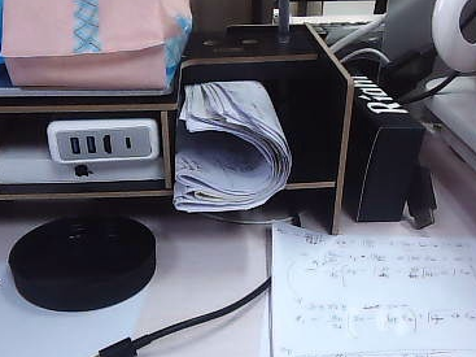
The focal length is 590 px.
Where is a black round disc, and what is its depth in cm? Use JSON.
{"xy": [82, 261], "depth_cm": 40.7}
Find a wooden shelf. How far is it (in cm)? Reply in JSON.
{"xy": [48, 99], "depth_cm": 40.1}
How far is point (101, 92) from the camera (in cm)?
40.1
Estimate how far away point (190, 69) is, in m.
0.496
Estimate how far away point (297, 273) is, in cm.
41.0
